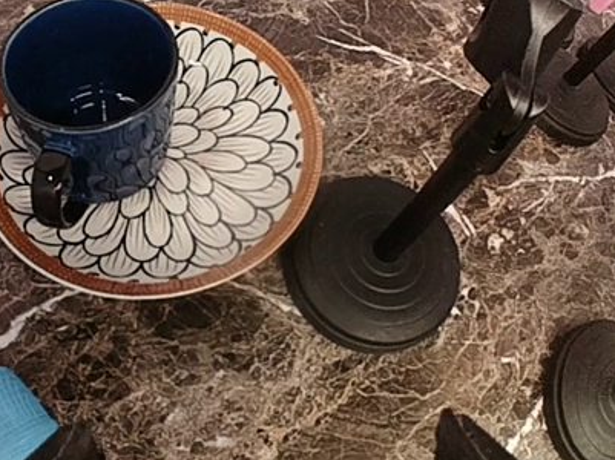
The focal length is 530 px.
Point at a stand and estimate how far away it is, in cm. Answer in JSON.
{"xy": [606, 381], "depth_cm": 27.6}
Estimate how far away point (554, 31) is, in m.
0.176
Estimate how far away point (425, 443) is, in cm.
26.1
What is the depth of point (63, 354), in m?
0.258
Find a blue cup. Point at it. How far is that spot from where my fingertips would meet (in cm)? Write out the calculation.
Where the fingertips would meet: pixel (266, 451), depth ≈ 9.2 cm
Blue cup: pixel (91, 63), depth ≈ 28.7 cm
Forward = object depth - fingertip depth = 28.7 - 9.2 = 19.5 cm
Right of the fingertips ≈ -9.5 cm
Down from the fingertips ≈ -11.6 cm
Total distance = √(forward² + right² + down²) = √(19.5² + (-9.5)² + (-11.6)²) = 24.6 cm
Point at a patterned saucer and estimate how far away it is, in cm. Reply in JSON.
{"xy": [233, 189], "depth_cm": 31.5}
